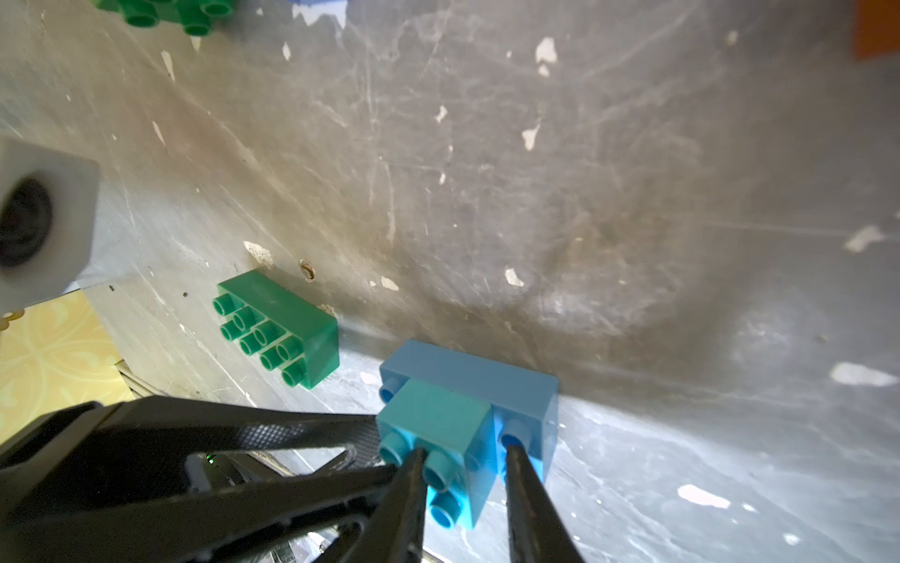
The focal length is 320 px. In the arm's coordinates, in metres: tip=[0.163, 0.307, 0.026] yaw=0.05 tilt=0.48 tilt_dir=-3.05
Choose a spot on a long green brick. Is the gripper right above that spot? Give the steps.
Long green brick: pixel (276, 325)
Going straight down, the gripper lands at: (462, 464)
Offset right in the picture: about -0.099 m
Offset up in the picture: about 0.008 m
Picture right, in the arm's axes = (cos(yaw), sin(yaw)) = (cos(0.05), sin(0.05)) = (0.999, 0.050)
Picture up, in the arm's axes = (-sin(yaw), cos(yaw)) = (-0.050, 0.999)
Move = offset right * picture right + offset up * picture up = -0.099 * (0.999, 0.050) + 0.008 * (-0.050, 0.999) = (-0.099, 0.003) m
Target = tip + move = (0.163, 0.307) + (-0.099, 0.003) = (0.064, 0.310) m
Length of the move = sqrt((-0.099)^2 + 0.003^2) = 0.099 m
Lined up (within 0.02 m)? 0.099 >= 0.02, so no
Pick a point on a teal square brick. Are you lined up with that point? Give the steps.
Teal square brick: pixel (429, 417)
Going straight down, the gripper lands at: (462, 464)
Offset right in the picture: about -0.010 m
Offset up in the picture: about 0.015 m
Picture right, in the arm's axes = (cos(yaw), sin(yaw)) = (cos(0.05), sin(0.05)) = (0.999, 0.050)
Picture up, in the arm's axes = (-sin(yaw), cos(yaw)) = (-0.050, 0.999)
Move = offset right * picture right + offset up * picture up = -0.010 * (0.999, 0.050) + 0.015 * (-0.050, 0.999) = (-0.011, 0.014) m
Target = tip + move = (0.163, 0.307) + (-0.011, 0.014) = (0.152, 0.321) m
Length of the move = sqrt((-0.011)^2 + 0.014^2) = 0.018 m
Lined up (within 0.02 m)? 0.018 < 0.02, so yes
